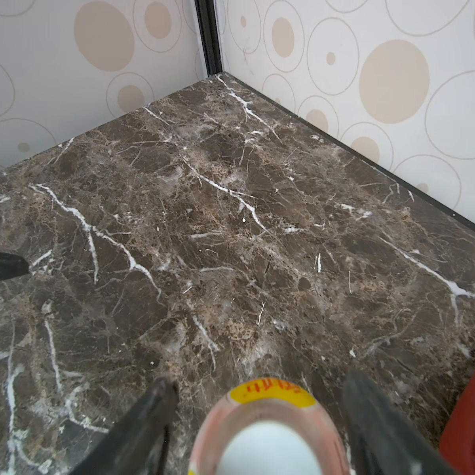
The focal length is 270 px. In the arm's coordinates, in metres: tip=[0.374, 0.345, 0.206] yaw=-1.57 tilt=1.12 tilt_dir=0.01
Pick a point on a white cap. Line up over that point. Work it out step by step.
White cap: pixel (269, 448)
Spot straight below the gripper: (264, 430)
Error right in the picture ≈ 0.002 m
Error up in the picture ≈ -0.017 m
Picture right, in the arm's axes = (cos(yaw), sin(yaw)) = (cos(-1.57), sin(-1.57)) = (0.001, -1.000)
Picture up, in the arm's axes = (-sin(yaw), cos(yaw)) = (1.000, 0.001)
Move = error right · picture right + error up · picture up = 0.002 · (0.001, -1.000) + (-0.017) · (1.000, 0.001) = (-0.017, -0.002) m
Target = tip + move = (0.374, 0.345) + (-0.017, -0.002) = (0.357, 0.343) m
Length of the move = √((-0.017)² + (-0.002)²) = 0.017 m
Lined up to begin with (within 0.02 m)? 0.017 < 0.02, so yes
